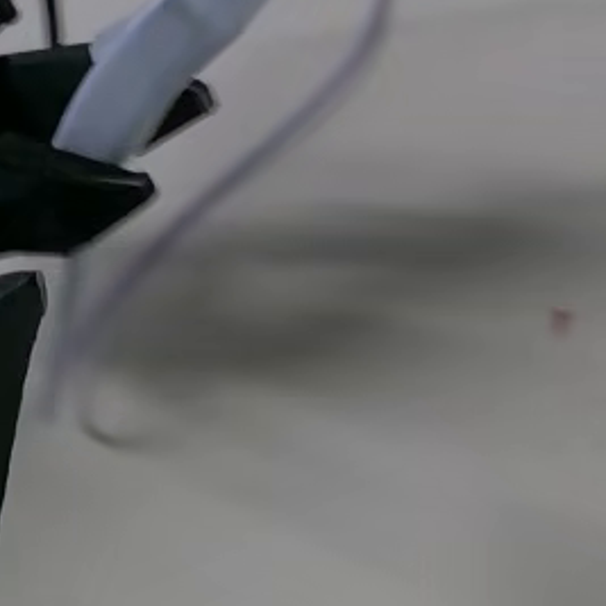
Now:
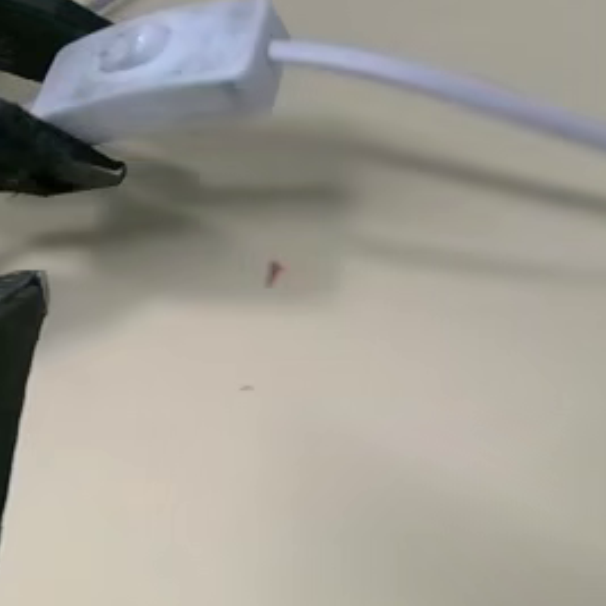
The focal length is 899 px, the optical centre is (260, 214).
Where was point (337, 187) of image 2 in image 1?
out of view
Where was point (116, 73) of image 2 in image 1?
moved
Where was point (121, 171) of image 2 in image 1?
moved
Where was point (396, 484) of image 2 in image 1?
out of view
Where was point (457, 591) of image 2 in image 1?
out of view
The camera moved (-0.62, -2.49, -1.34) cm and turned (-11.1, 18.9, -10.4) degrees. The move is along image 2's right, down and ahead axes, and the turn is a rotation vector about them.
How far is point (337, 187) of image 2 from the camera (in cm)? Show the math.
Same point in image 1: out of view, so can't triangulate
Depth by eye ~ 22.9 cm
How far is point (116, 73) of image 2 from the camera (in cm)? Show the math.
Same point in image 1: it moved, so can't triangulate
Depth by eye ~ 19.5 cm
